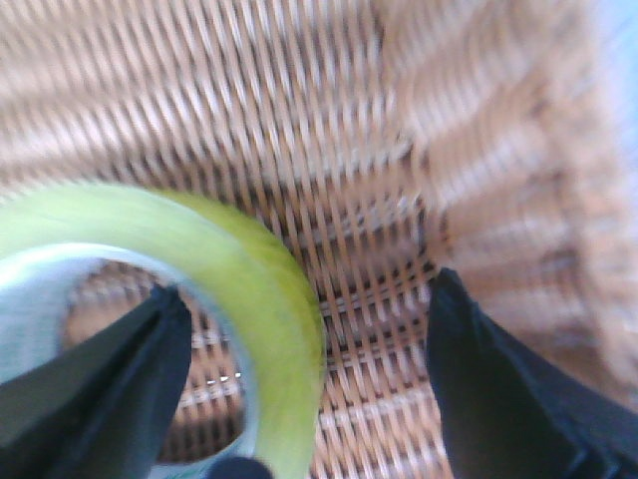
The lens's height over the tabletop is seven inches.
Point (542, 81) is two inches above the tabletop.
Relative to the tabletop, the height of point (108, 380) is four inches.
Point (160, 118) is zero inches above the tabletop.
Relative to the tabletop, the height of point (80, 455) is four inches.
